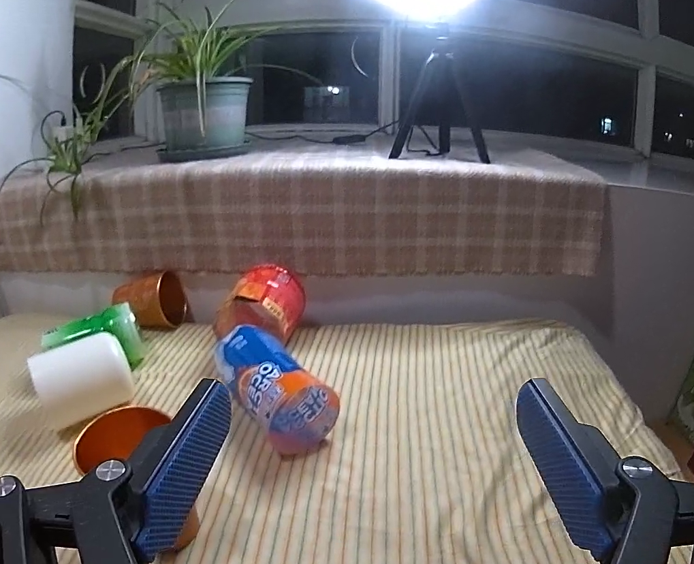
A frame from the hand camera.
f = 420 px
distance camera to the blue-orange tub at (277, 393):
29.7 cm
point (298, 146) z-depth:
65.4 cm
additional distance point (475, 62) beyond point (181, 312):
55.3 cm
depth at point (179, 383):
39.3 cm
estimated depth of point (518, 50):
105.2 cm
point (496, 58) depth estimate:
106.6 cm
